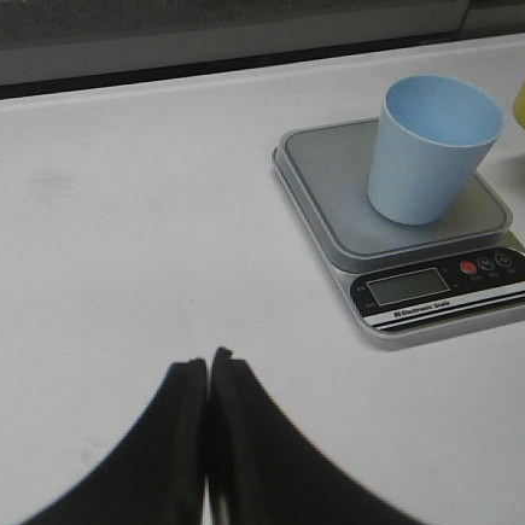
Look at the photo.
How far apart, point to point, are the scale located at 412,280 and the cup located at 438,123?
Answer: about 112mm
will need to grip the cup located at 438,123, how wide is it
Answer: about 70mm
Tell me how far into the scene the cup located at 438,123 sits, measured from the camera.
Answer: about 420mm
